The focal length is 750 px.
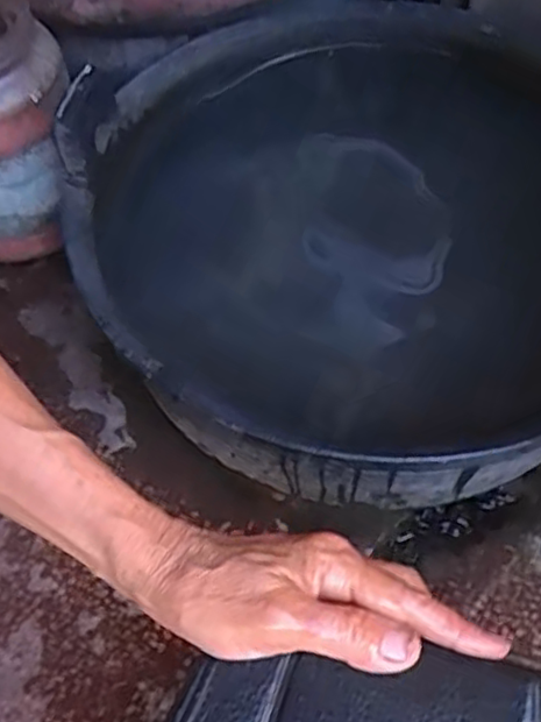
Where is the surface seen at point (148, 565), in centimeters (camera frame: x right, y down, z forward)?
(-5.1, 8.7, 31.7)

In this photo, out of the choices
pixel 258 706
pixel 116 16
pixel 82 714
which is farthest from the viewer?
pixel 116 16

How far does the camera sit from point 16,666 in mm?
468

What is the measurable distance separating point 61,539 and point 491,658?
7.59 inches

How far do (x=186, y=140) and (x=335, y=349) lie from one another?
0.20 metres

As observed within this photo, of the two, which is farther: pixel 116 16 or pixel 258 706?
pixel 116 16

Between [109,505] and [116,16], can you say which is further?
[116,16]

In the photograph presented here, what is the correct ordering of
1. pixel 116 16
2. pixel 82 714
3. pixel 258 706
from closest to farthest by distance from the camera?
1. pixel 258 706
2. pixel 82 714
3. pixel 116 16

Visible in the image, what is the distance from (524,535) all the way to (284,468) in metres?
0.18

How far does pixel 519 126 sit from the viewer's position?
62.2 centimetres

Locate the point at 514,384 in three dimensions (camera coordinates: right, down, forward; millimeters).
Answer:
(184, 19, 549)

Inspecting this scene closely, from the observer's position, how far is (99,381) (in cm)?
59.4

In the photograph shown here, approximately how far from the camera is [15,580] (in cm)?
50.1

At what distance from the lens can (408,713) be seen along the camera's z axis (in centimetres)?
29.5

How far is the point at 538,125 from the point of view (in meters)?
0.61

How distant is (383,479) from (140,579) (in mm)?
182

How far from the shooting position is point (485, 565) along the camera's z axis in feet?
1.65

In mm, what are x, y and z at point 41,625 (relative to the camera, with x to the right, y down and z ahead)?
(-145, 170, 482)

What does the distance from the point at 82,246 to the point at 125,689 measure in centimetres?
28.3

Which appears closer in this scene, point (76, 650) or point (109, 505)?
point (109, 505)

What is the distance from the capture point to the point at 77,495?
32.6cm

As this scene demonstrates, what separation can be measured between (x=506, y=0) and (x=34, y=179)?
0.46m

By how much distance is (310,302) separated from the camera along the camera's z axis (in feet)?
1.99
